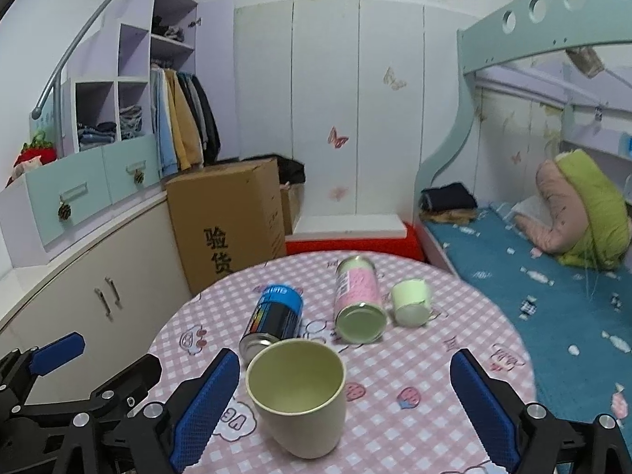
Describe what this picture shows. A robot gripper is in front of a round table with cups and cans on a checkered cloth, in a bedroom with a bed, shelves, hanging clothes and a cardboard box.
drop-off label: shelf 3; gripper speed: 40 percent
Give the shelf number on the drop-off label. Shelf 3
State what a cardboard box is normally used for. A cardboard box is normally used for storing or shipping things.
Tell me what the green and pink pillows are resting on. The green and pink pillows are resting on the bed.
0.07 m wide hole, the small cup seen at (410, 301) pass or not Yes
